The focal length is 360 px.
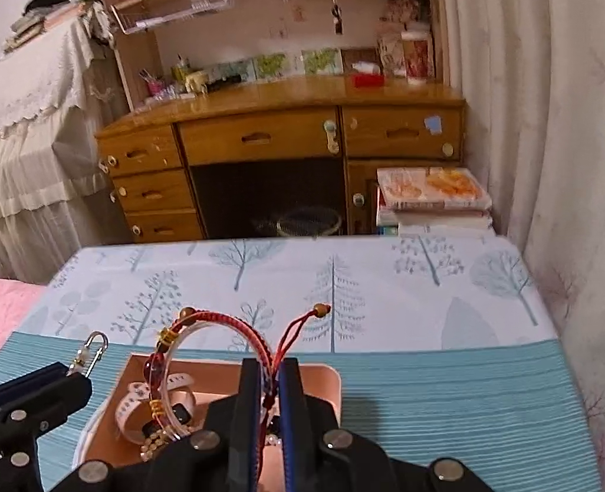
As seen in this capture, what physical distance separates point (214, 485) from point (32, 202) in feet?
5.056

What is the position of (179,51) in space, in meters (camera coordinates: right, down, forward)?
(-0.516, -0.870, 1.360)

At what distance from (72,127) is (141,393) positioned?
1.255 metres

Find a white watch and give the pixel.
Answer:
(143, 399)

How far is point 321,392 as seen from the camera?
0.262 metres

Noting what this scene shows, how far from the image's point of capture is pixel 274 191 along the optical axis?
1.436 meters

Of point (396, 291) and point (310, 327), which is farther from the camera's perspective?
point (396, 291)

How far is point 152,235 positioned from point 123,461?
1.166m

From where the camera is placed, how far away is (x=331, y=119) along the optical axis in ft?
3.107

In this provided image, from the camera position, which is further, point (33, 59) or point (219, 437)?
point (33, 59)

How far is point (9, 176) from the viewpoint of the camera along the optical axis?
1110mm

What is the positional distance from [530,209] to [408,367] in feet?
1.640

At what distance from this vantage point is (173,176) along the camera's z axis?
3.694 ft

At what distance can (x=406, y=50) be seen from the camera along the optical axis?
97.7 centimetres

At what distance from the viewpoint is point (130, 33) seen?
3.497ft

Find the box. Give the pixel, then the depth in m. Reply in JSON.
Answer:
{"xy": [325, 381], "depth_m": 0.252}

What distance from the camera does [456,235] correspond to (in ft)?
2.373

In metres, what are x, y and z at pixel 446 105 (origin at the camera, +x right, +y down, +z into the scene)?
(0.388, -0.376, 0.861)

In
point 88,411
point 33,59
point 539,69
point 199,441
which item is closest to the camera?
point 199,441

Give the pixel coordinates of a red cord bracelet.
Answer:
(207, 333)
